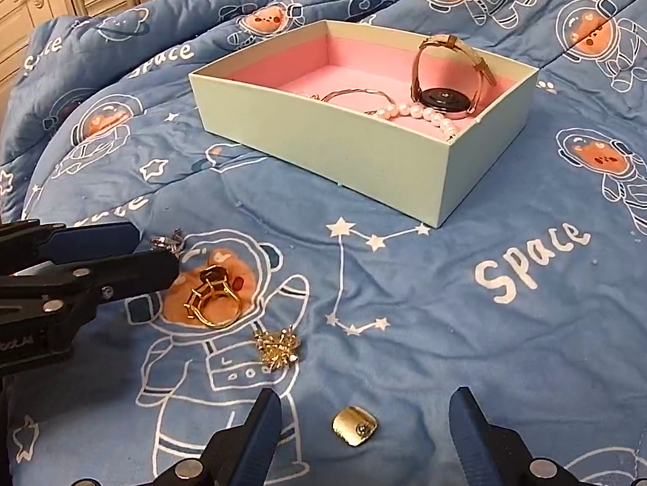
the small gold square charm located at x=356, y=426 width across (millimeters) ... 14
the small gold square charm located at x=356, y=426 depth from viewpoint (millimeters) ... 124
measured distance the pale green box located at x=427, y=176 to the small gold square charm located at x=356, y=426 (millimeters) ... 109
the pale green box located at x=427, y=176 depth (millimeters) ... 161
